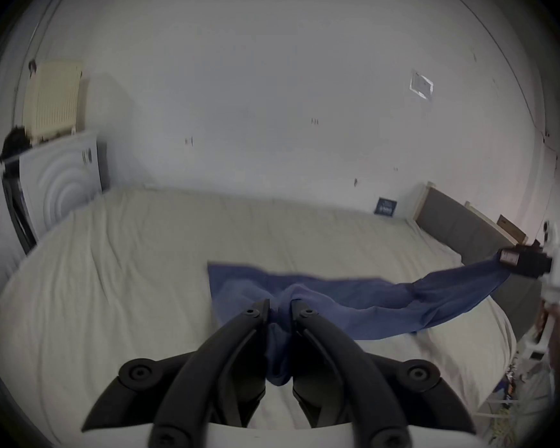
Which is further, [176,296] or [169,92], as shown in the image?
[169,92]

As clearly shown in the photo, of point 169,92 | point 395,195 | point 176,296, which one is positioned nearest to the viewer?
point 176,296

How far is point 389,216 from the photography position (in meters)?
1.184

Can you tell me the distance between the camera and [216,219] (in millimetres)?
673

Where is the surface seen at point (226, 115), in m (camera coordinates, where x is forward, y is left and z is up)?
(0.797, 0.268, 0.549)

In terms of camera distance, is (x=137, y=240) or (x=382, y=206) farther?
(x=382, y=206)

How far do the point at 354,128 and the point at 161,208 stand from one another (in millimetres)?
1044

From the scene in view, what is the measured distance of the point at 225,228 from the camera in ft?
2.061

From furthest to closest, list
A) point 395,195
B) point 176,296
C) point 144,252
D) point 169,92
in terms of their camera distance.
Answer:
point 395,195 → point 169,92 → point 144,252 → point 176,296

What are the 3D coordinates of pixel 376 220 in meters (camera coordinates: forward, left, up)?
(0.997, -0.578, 0.017)

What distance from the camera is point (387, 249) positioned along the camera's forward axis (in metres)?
0.725

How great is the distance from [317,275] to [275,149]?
686 mm

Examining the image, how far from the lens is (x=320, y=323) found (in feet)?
0.256

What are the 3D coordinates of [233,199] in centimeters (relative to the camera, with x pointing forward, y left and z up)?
(86.8, 22.8, 12.1)

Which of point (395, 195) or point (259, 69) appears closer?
point (259, 69)

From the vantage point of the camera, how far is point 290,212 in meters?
0.862

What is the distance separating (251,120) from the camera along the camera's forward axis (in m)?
0.822

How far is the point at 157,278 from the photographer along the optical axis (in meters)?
0.371

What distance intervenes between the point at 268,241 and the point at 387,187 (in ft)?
3.060

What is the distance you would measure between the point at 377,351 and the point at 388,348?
37 mm

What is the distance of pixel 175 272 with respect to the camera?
408 mm

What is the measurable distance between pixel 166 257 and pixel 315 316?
48.7 cm

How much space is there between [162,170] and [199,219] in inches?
21.24
